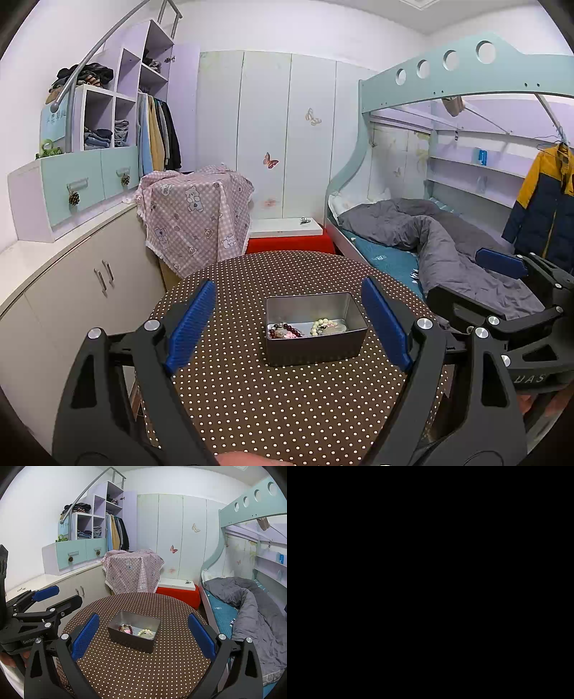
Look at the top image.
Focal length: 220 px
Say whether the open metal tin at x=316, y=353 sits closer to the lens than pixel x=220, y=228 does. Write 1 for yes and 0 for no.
1

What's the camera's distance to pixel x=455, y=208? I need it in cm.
160.9 cm or so.

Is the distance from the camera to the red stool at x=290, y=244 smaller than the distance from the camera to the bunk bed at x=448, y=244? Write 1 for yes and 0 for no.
0

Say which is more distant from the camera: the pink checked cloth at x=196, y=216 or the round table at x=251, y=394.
The pink checked cloth, by depth.

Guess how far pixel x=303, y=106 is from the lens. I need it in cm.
About 160.2 cm from the camera.

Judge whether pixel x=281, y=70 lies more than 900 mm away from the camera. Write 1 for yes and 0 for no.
1

